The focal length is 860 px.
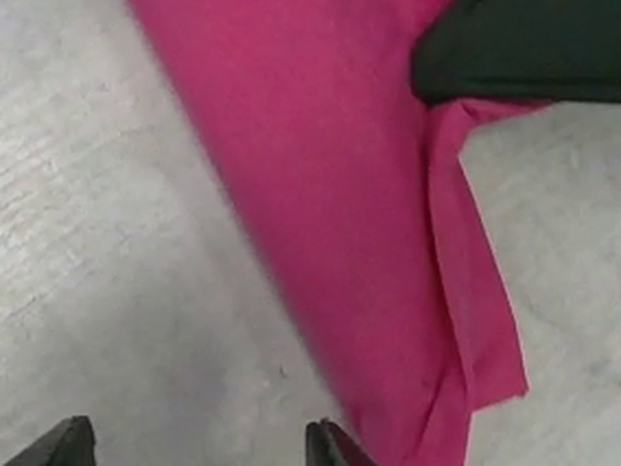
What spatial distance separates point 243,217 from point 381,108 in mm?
40

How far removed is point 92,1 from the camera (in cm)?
19.3

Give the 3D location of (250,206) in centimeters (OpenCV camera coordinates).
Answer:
(-1.4, -0.6, 19.9)

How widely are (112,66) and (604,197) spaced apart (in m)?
0.13

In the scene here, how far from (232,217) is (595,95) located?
0.08m

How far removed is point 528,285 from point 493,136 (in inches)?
1.49

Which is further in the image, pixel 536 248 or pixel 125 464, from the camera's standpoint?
pixel 536 248

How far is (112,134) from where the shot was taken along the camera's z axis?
193 millimetres

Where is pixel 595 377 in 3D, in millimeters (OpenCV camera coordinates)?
(73, 37, 226)

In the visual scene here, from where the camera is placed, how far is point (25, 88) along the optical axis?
18.8cm

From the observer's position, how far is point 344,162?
20.3 centimetres

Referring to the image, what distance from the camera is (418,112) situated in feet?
0.68

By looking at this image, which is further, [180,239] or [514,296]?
[514,296]

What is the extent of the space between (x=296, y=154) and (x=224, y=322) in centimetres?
4.2

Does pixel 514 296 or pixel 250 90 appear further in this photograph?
pixel 514 296

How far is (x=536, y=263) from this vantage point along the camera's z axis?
222 millimetres

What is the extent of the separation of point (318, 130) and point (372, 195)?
0.02m

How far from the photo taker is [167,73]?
0.20 meters

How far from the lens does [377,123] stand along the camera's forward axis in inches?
8.03

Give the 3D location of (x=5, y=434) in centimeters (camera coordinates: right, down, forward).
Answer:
(-6.8, 4.4, 18.3)

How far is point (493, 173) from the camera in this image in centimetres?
21.9
